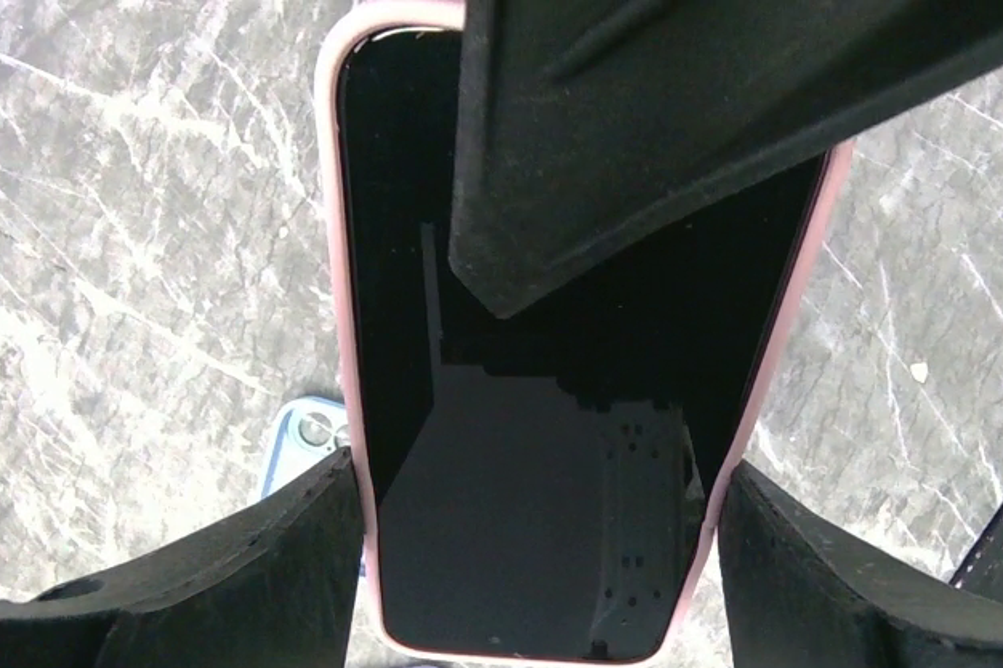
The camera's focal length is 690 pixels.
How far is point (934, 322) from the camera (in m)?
0.327
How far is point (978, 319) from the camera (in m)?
0.328
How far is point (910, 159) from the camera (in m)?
0.319
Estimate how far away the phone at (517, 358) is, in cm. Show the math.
Actual size ~ 7.8 cm
Edges: (333, 291), (746, 441)
Size in the image = sqrt((746 - 333)**2 + (441 - 291)**2) = 439 px
Depth = focal length * actual size / size in the image = 690 * 7.8 / 439 = 12.3 cm
